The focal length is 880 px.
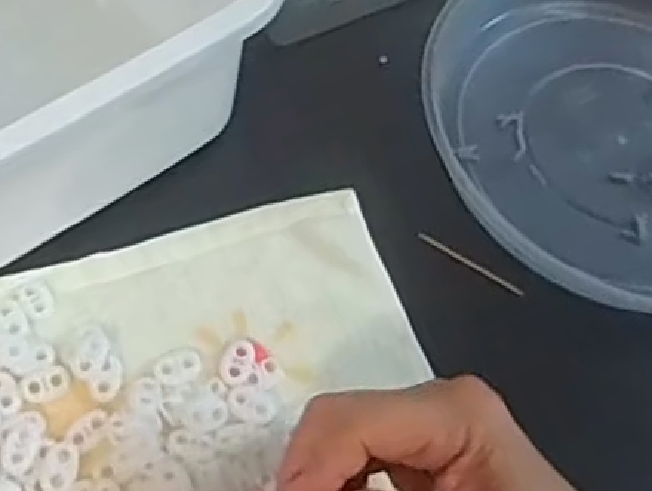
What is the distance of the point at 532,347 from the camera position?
61.1cm

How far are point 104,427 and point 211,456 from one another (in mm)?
50

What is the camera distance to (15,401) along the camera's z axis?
1.312 ft

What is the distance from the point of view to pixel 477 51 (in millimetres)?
511

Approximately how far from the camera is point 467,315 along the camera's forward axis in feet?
2.03

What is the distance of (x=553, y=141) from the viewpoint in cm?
50.8

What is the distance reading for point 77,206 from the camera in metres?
0.45

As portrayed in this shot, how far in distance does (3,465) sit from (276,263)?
15.8 centimetres

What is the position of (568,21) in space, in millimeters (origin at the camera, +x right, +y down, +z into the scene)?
(149, -139, 548)

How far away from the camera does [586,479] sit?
2.034 feet

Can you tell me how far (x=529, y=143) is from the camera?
0.51 metres

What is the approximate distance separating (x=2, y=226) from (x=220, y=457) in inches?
6.10

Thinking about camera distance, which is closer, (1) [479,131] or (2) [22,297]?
(2) [22,297]

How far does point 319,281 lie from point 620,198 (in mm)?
174

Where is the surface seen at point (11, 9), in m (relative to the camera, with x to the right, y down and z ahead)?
(-0.187, -0.140, 0.501)

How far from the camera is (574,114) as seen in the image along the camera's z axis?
518mm

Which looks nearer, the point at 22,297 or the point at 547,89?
the point at 22,297

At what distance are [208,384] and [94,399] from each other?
53mm

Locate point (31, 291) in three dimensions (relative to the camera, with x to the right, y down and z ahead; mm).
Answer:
(-145, 22, 426)

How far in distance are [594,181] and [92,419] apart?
0.965 ft
